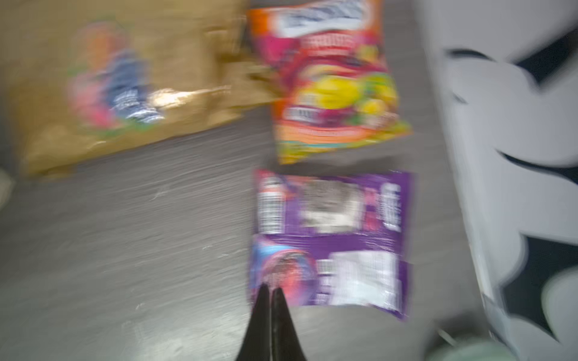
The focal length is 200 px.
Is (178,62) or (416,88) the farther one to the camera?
(416,88)

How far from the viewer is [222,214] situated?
216mm

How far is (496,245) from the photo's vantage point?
0.235 meters

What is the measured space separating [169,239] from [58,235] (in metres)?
0.110

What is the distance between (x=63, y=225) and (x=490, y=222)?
18.47 inches

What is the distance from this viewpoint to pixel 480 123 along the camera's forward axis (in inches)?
9.68

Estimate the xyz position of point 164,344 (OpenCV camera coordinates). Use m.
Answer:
(-0.119, 0.157, 0.208)

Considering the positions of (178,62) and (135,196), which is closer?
(178,62)

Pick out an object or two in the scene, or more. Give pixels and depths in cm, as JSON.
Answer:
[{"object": "red-pink packet", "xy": [331, 78], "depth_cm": 19.5}]

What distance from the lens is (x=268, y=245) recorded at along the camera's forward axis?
0.186m

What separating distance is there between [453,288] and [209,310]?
0.271 metres

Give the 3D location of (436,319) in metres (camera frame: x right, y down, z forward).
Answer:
(0.175, 0.144, 0.225)

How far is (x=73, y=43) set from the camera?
5.95 inches

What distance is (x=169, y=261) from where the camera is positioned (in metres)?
0.211

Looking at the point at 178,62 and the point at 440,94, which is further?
the point at 440,94

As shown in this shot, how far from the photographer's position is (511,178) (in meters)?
0.240

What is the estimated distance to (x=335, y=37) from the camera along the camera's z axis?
0.196 metres

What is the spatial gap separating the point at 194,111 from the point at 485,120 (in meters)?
0.330
